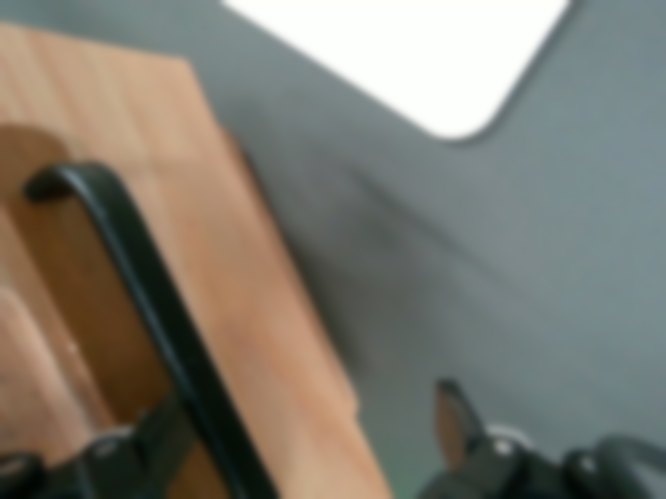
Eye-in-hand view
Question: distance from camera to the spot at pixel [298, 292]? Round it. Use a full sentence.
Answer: The spot at pixel [298, 292] is at a depth of 16 inches.

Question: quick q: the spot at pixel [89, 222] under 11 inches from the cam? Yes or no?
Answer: yes

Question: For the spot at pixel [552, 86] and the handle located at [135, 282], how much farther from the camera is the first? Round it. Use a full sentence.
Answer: The difference in camera distance, the spot at pixel [552, 86] minus the handle located at [135, 282], is 7 inches.

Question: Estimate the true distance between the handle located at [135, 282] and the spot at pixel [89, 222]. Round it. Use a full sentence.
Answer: Measured point to point, the handle located at [135, 282] and the spot at pixel [89, 222] are 2 inches apart.

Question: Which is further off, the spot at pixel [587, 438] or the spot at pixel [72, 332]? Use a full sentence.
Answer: As for the spot at pixel [587, 438] and the spot at pixel [72, 332], the farther away is the spot at pixel [587, 438].

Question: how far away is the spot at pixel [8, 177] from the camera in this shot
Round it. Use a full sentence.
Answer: From where the picture was taken, the spot at pixel [8, 177] is about 5 inches away.

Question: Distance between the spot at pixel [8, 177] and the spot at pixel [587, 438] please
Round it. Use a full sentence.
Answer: The vector from the spot at pixel [8, 177] to the spot at pixel [587, 438] has a length of 17 inches.

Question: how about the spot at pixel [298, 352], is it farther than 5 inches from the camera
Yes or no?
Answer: yes

